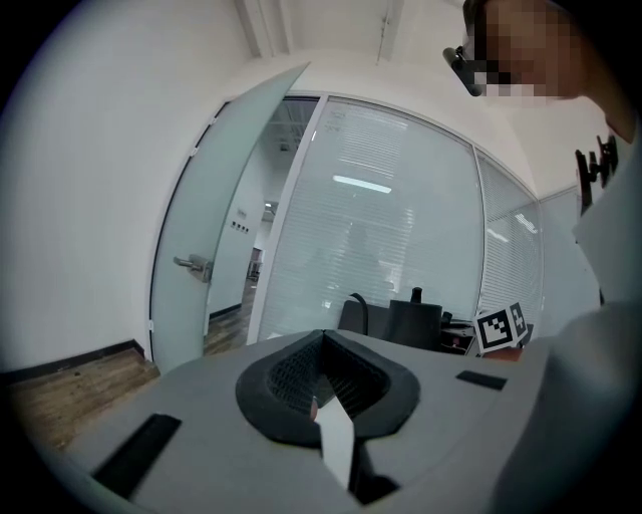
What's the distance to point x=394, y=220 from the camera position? Around 758 millimetres.
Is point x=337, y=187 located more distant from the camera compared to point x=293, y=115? No.
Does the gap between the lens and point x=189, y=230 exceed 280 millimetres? Yes.
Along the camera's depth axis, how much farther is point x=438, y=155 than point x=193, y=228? Around 235 millimetres.
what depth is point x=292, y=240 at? Around 752 millimetres.
